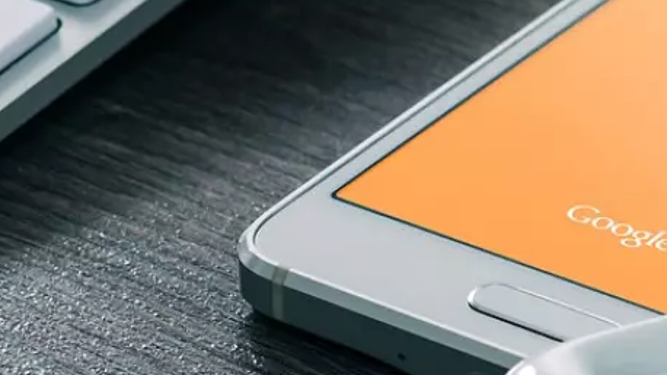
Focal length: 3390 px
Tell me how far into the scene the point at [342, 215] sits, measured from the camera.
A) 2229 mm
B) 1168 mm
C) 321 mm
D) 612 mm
C)

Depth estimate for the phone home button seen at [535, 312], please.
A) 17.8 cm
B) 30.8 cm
B)

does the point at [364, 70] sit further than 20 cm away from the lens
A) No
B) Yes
B)

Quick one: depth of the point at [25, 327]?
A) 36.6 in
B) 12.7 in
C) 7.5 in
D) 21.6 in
B)

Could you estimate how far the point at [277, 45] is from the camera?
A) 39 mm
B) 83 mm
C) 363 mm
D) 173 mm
C)

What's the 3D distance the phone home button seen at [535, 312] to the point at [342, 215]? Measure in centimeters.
2.4 cm

